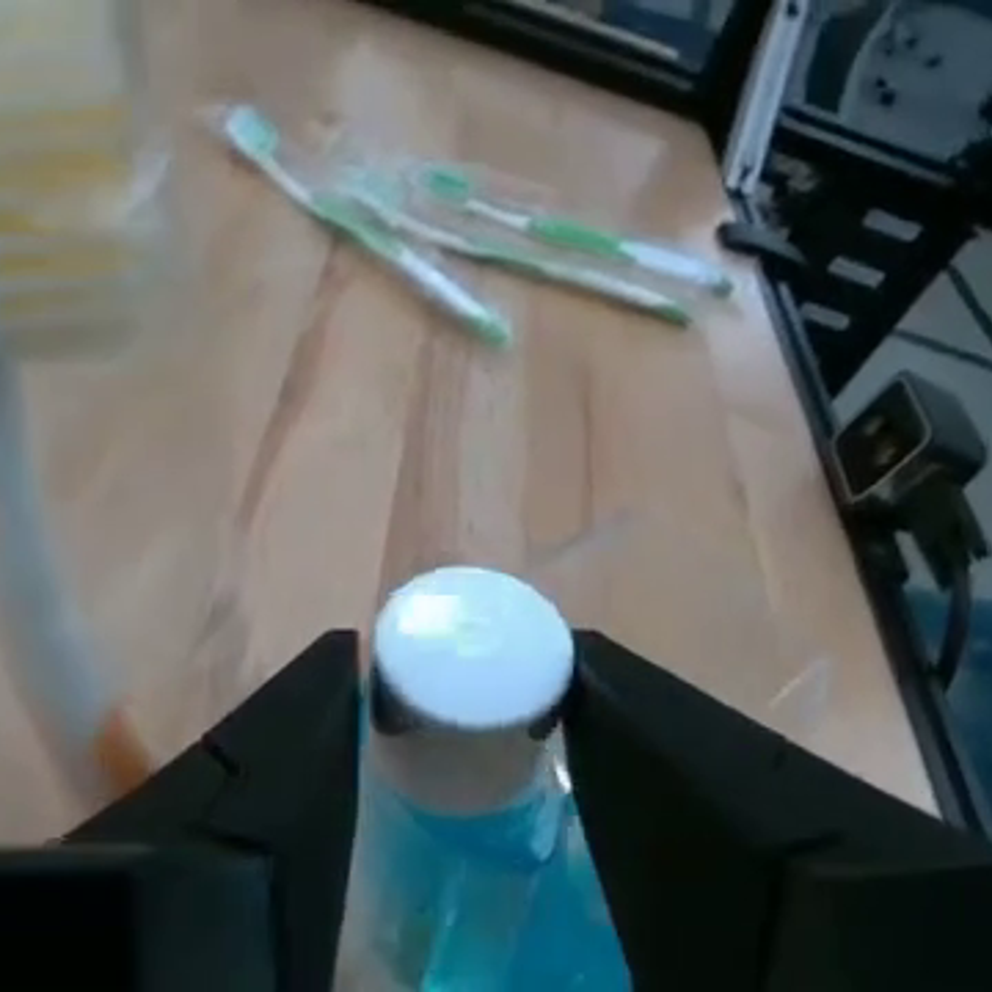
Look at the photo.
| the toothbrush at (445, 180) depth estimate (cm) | 47.5 |
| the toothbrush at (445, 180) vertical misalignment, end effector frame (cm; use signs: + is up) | +5.6 |
